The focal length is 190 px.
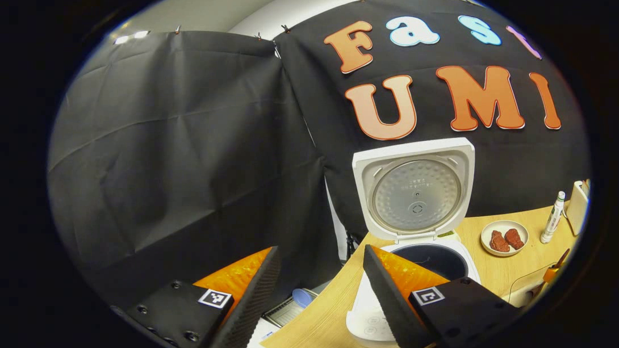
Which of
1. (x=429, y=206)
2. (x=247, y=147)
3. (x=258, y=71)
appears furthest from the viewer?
(x=258, y=71)

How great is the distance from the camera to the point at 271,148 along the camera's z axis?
0.84 m

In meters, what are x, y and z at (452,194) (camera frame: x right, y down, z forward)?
(0.286, 0.046, 0.280)

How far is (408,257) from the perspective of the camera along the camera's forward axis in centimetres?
36.9

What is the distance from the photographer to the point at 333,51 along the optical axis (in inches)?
31.95

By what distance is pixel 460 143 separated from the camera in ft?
0.76

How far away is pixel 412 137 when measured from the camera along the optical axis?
0.68 m

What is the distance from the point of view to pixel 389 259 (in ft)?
0.36

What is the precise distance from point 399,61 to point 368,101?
0.29m

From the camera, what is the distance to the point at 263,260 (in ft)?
0.38

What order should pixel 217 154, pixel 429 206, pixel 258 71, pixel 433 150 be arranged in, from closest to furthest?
pixel 433 150
pixel 429 206
pixel 217 154
pixel 258 71

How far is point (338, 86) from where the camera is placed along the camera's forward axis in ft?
2.88

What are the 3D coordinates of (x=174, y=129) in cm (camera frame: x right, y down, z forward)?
(-49.2, -18.6, 51.1)

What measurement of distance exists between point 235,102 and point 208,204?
1.696 ft

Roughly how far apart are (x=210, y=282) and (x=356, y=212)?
103.5 cm

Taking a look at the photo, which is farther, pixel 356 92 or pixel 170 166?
pixel 356 92

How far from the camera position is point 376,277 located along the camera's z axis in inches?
3.94

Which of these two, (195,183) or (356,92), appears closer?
(195,183)

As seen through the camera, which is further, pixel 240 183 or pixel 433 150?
pixel 240 183

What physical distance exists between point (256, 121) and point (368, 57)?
66.0cm

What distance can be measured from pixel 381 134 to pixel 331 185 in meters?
0.47

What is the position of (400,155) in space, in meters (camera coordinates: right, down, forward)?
(0.158, -0.038, 0.286)

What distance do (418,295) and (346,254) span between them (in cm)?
136.1
